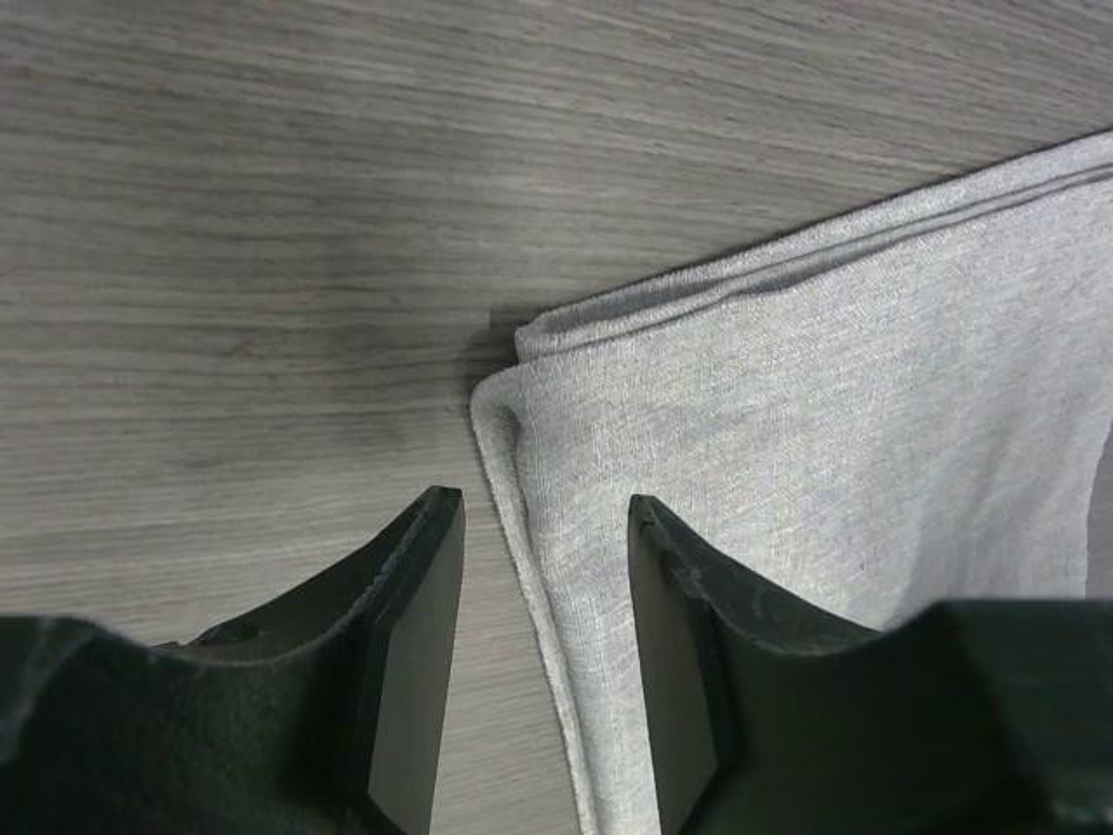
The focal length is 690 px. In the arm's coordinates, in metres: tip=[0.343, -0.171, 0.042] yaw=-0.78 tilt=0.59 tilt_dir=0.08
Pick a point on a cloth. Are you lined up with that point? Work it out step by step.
Cloth: pixel (866, 399)
Where the gripper would land: (498, 448)
Error right in the image ≈ 0.125 m
Error up in the image ≈ -0.007 m, after correcting for the viewing angle (in raw pixels, the point is above the landing spot)
Image right, in the arm's axes = (cos(yaw), sin(yaw)) = (cos(-0.78), sin(-0.78)) = (0.711, -0.703)
Image up, in the arm's axes = (-sin(yaw), cos(yaw)) = (0.703, 0.711)
Move = error right * image right + error up * image up = 0.125 * (0.711, -0.703) + (-0.007) * (0.703, 0.711) = (0.084, -0.093) m
Target = tip + move = (0.343, -0.171) + (0.084, -0.093) = (0.427, -0.264) m
Length of the move = sqrt(0.084^2 + (-0.093)^2) = 0.125 m
Lined up (within 0.02 m)? 0.125 >= 0.02, so no
